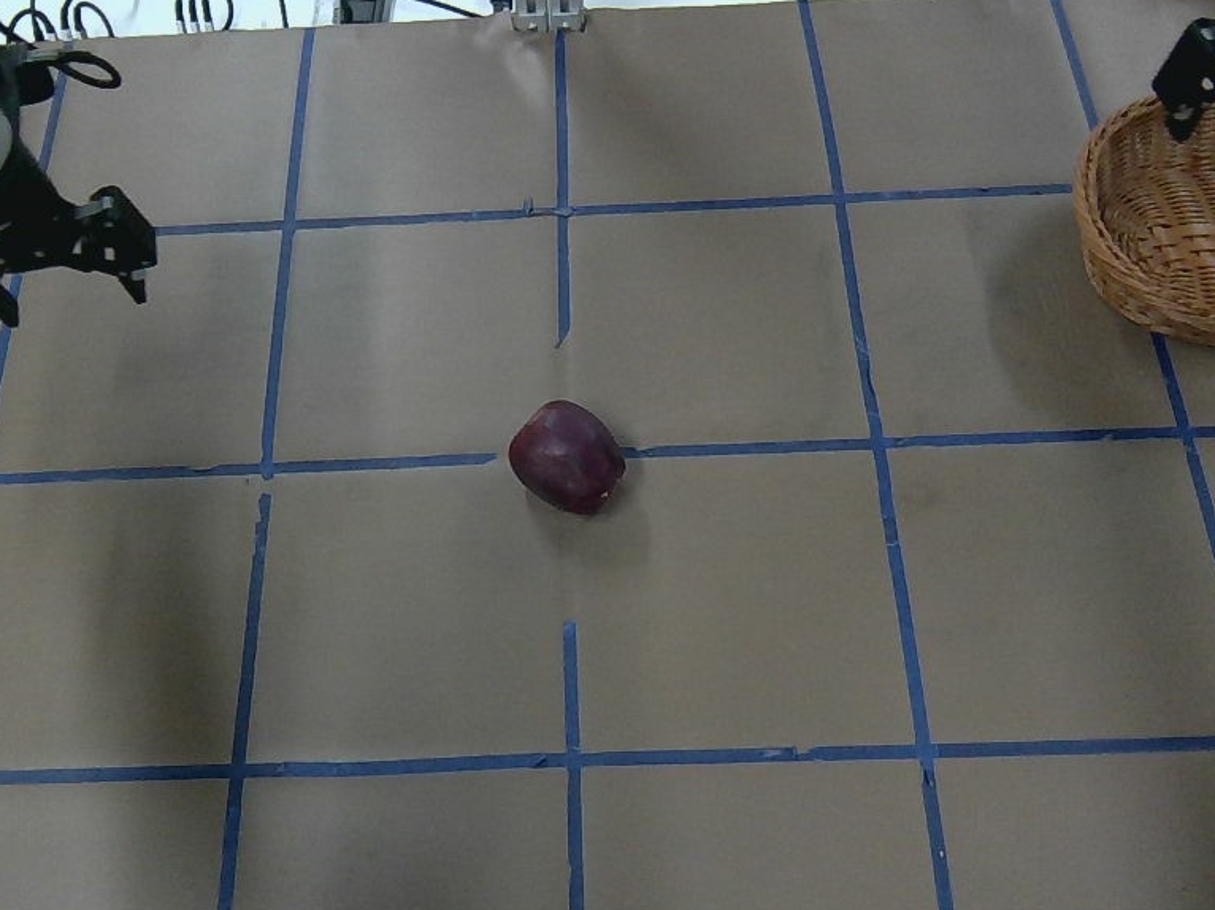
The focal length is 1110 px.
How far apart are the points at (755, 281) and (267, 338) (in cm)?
41.9
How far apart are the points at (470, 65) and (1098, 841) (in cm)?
83.5
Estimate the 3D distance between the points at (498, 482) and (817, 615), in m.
0.264
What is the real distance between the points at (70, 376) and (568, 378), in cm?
42.3
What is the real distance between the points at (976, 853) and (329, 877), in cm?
44.0
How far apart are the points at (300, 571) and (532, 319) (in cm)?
28.5
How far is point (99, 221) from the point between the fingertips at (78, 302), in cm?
10.6
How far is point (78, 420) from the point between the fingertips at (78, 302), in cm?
16.1
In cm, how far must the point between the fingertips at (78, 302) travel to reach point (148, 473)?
16.3
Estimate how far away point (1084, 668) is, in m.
0.795
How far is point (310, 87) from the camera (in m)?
1.054
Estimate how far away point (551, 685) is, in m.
0.809
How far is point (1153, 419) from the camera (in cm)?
86.9
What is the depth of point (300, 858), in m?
0.768
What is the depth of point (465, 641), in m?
0.826
